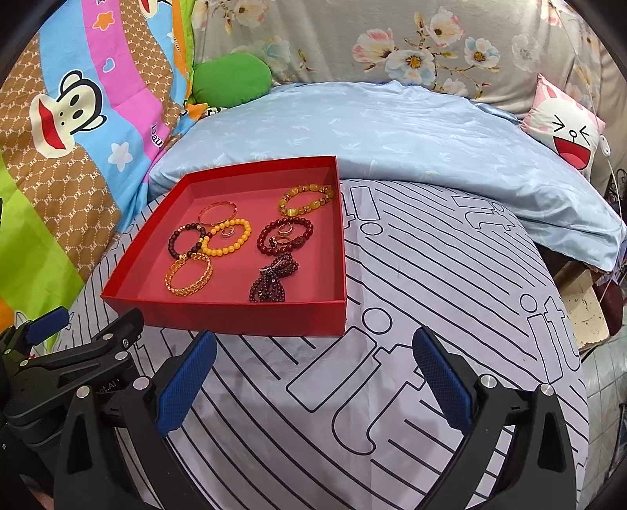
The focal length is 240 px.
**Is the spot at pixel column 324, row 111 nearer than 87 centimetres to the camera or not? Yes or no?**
Yes.

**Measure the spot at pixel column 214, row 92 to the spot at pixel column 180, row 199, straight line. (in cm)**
68.3 centimetres.

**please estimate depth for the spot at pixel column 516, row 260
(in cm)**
22.1 centimetres.

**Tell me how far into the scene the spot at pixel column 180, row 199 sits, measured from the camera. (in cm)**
32.2 centimetres.

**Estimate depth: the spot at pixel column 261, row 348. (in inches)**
7.3 inches.

